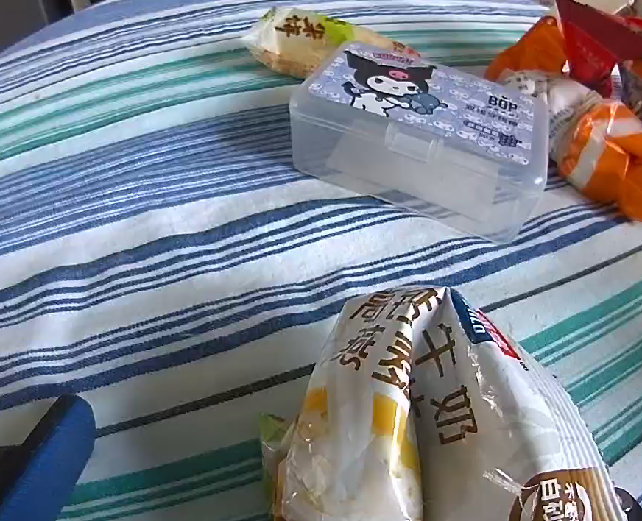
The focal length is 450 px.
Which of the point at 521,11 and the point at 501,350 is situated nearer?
the point at 501,350

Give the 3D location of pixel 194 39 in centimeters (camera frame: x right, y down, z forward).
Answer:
(-6.7, -12.3, 22.3)

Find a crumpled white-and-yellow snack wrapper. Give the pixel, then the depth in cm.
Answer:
[434, 464], 6.9 cm

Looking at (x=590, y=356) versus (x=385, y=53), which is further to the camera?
(x=385, y=53)

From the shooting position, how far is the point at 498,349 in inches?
2.98

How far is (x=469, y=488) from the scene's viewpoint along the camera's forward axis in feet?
0.20

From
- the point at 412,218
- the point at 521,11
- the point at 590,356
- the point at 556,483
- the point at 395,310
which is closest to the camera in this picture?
the point at 556,483

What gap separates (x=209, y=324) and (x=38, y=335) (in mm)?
52

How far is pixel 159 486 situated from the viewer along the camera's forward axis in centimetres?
9.2

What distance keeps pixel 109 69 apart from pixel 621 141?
0.785 ft

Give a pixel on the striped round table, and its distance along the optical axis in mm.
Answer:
(65,227), 136 mm

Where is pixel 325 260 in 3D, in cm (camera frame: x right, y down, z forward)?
(0.1, 0.0, 13.5)

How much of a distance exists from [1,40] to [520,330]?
2.166 ft

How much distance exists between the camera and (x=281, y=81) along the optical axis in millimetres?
196

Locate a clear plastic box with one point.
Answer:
[419, 139]

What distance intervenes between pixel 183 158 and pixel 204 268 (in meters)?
0.05

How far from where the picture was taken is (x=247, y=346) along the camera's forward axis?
11.6 cm

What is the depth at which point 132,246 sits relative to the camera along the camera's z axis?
133 mm

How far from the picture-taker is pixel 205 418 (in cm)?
10.3

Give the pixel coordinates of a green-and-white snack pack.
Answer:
(294, 40)

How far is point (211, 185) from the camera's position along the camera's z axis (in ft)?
0.50
